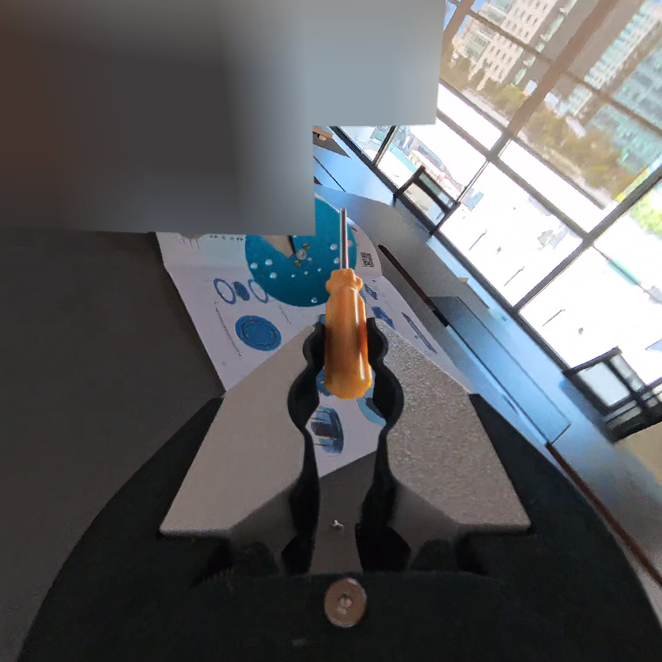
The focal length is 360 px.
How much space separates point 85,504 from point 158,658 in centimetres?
16.2

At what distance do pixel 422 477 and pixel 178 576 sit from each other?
0.151 ft

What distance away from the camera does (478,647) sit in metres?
0.04

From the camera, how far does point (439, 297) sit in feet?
1.81

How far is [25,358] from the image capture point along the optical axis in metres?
0.21

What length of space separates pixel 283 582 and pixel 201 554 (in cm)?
1.7

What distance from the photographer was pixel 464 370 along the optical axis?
1.416 feet

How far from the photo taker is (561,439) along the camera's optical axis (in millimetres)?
432

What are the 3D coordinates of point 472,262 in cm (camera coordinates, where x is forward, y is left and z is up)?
(369.1, -150.4, 69.6)

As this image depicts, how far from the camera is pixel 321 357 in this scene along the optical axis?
0.13 meters

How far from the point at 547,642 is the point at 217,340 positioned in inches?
10.40

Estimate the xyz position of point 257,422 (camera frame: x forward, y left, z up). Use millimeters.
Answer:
(86, 17, -23)

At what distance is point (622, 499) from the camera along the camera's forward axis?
404mm

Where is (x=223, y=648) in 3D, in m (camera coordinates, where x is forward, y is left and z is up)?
(0.044, 0.013, -0.041)

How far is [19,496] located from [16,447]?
2.4 cm

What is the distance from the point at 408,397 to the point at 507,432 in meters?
0.03

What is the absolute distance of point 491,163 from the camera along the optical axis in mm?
3483

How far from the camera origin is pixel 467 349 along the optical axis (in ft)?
1.58
